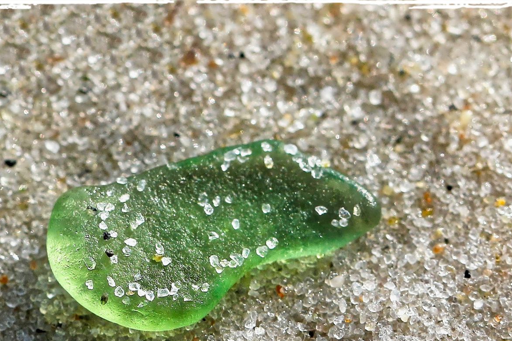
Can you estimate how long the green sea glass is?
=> roughly 0.8 inches
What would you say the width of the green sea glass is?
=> roughly 0.4 inches
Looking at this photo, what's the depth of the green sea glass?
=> roughly 2.1 inches
